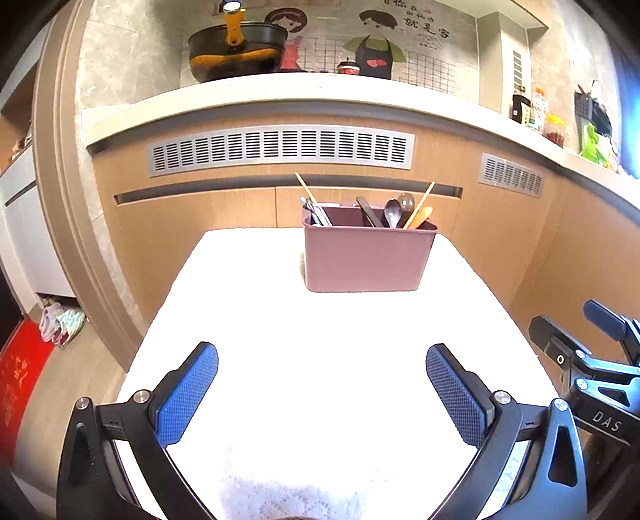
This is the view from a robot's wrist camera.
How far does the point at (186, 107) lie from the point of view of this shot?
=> 34.7 centimetres
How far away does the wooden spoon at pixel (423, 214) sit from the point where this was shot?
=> 33.9 centimetres
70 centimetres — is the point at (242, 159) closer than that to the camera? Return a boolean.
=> true
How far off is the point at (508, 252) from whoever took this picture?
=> 60.3 centimetres
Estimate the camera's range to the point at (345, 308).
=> 32.7 centimetres
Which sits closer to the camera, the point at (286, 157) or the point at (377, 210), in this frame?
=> the point at (377, 210)
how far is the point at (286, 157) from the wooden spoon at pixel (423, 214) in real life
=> 28.6 centimetres
